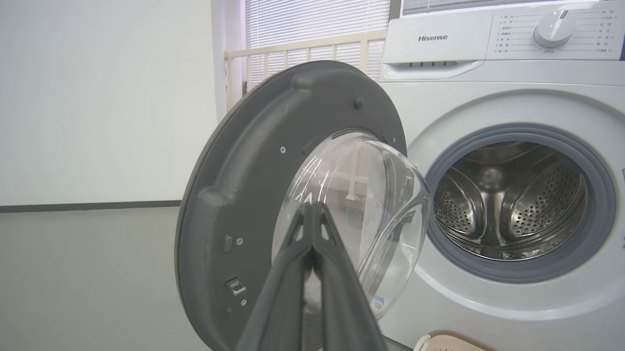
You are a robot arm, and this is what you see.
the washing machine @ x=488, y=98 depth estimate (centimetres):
44.7
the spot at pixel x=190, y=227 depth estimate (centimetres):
22.4
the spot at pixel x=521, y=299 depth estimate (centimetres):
48.6
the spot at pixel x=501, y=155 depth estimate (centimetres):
70.9
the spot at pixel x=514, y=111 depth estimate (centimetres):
43.4
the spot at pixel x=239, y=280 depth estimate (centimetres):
24.6
